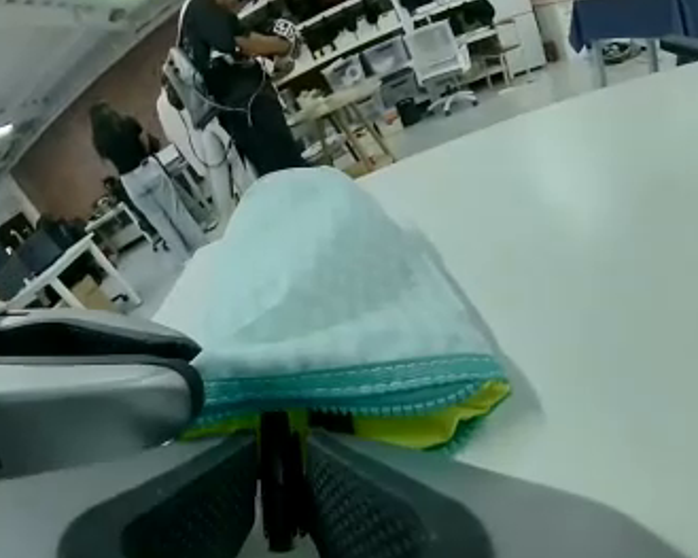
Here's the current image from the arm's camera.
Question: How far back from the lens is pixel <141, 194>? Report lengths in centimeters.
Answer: 237.1 centimeters

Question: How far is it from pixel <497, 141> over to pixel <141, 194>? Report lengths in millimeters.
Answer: 2901 millimeters

